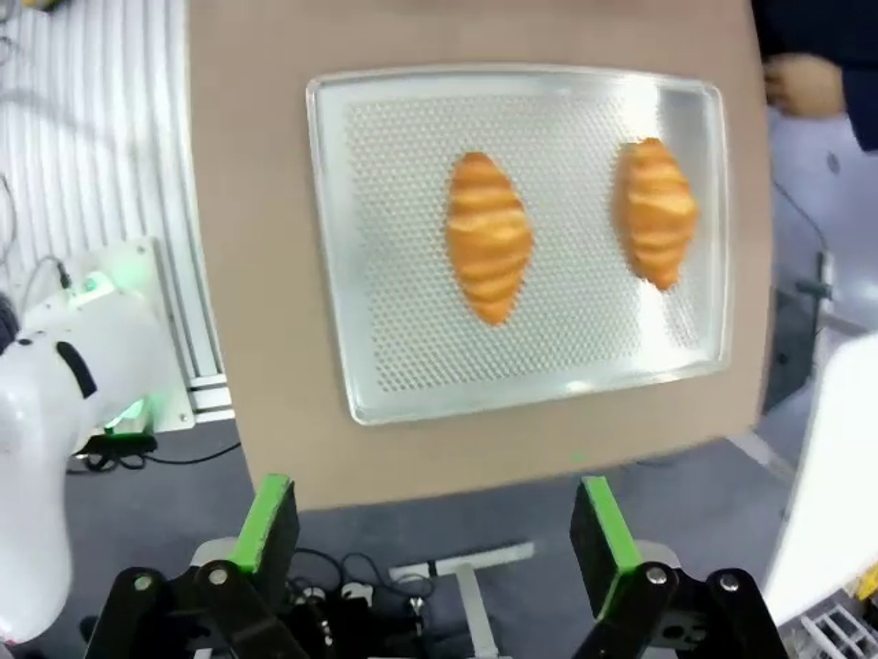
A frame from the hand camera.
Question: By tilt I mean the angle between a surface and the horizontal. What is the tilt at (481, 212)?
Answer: 21°.

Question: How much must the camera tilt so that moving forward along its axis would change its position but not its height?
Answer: 73°.

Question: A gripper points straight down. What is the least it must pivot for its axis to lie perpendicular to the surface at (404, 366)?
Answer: 0°.

